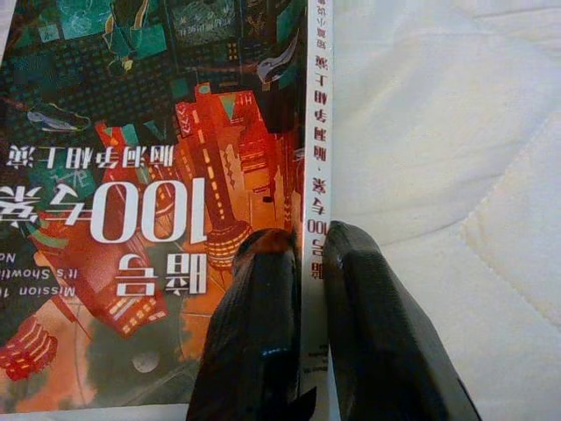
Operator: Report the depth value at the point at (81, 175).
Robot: roughly 122 millimetres
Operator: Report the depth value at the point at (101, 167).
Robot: roughly 123 millimetres
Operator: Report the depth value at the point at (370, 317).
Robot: roughly 61 millimetres
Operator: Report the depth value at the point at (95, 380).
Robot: roughly 104 millimetres
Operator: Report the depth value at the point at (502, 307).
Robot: roughly 102 millimetres
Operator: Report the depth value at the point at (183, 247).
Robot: roughly 114 millimetres
